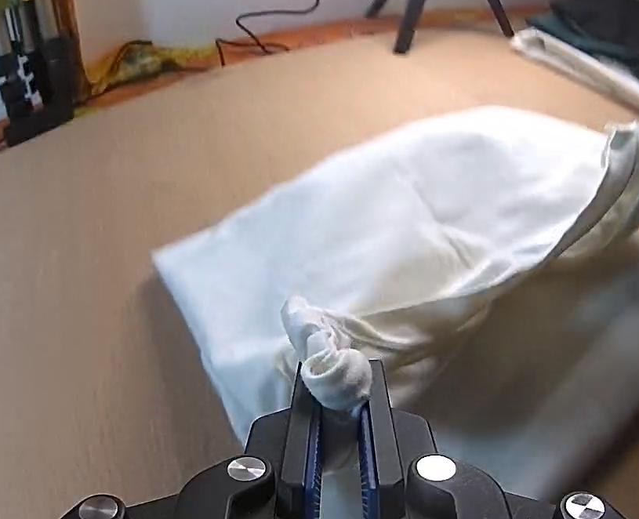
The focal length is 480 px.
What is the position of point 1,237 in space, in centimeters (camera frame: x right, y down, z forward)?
(-20.9, -1.3, 26.7)

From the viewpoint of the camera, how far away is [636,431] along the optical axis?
0.169 metres

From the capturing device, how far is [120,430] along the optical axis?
0.174m

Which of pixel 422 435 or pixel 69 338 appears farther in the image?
pixel 69 338

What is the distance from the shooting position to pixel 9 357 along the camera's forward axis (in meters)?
0.200

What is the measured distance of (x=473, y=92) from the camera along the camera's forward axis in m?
0.387

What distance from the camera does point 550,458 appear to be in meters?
0.150

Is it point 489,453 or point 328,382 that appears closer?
point 328,382

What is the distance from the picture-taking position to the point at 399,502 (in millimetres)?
75

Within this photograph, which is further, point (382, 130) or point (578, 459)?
point (382, 130)

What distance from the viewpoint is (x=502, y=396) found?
171 millimetres

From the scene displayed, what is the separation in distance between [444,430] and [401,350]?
0.045m

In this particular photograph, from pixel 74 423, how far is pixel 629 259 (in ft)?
0.897

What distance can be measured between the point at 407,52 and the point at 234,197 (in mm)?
278

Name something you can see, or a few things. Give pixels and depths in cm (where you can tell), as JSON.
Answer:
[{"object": "white garment", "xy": [426, 231]}, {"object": "tan table", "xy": [35, 279], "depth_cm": 23.8}]

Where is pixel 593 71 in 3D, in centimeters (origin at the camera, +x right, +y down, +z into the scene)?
(27.1, -18.7, 39.9)

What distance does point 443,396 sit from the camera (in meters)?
0.173

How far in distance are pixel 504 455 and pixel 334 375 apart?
89 millimetres
